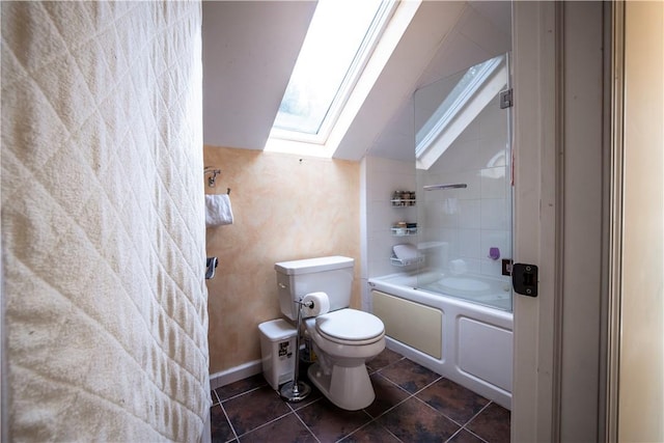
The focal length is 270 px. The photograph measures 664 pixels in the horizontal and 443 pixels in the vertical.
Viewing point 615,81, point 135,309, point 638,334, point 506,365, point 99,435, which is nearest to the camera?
point 99,435

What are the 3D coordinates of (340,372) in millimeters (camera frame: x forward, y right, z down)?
(1550, 51, 878)

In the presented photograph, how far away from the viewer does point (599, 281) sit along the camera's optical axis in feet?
1.74

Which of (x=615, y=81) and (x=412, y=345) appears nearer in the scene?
(x=615, y=81)

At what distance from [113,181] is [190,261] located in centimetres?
36

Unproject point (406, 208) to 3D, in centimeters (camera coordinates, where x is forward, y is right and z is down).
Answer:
(264, 73, -13)

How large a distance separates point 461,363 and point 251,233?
63.7 inches

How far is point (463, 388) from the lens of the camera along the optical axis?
1686 mm

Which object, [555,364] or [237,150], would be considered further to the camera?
[237,150]

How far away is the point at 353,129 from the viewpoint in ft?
6.66

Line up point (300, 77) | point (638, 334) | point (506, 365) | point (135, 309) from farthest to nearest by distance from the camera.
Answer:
point (300, 77) > point (506, 365) > point (638, 334) > point (135, 309)

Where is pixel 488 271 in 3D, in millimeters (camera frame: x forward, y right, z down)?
(2016, 1177, 375)

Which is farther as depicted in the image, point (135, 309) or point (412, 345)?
point (412, 345)

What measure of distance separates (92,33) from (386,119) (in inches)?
77.2

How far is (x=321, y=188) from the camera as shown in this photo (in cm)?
216

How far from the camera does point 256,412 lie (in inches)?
59.5

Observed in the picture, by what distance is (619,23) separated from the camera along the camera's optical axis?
53cm

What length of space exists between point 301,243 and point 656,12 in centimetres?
188

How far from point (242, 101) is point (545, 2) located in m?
1.38

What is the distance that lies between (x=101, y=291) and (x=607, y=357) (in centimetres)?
88

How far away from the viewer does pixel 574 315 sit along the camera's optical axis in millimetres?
558

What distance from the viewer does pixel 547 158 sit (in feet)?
1.89

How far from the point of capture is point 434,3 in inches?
57.1
